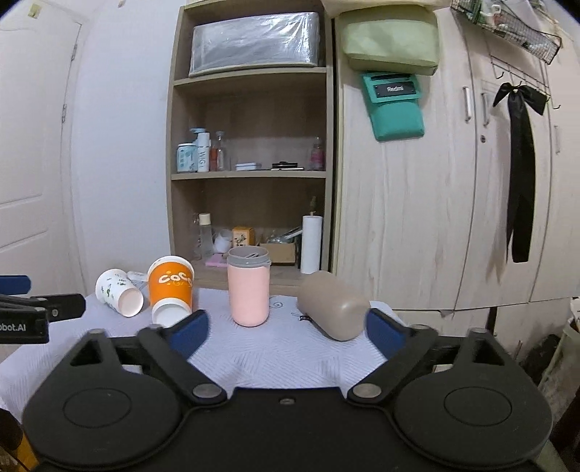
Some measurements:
- Would shifting the orange paper cup to the left, in the camera's view, reduce its clearance from the paper roll?
- No
- From the camera's own point of view, is the orange paper cup toward its right or left?
- Left
- If this photo were converted to a disparity image with closer points shown lighter, which would be darker, the paper roll or the orange paper cup?
- The paper roll
- For a time-of-flight sensor at the lens, would the paper roll or the pink tumbler return its echo later? Answer the paper roll or the pink tumbler.
- The paper roll
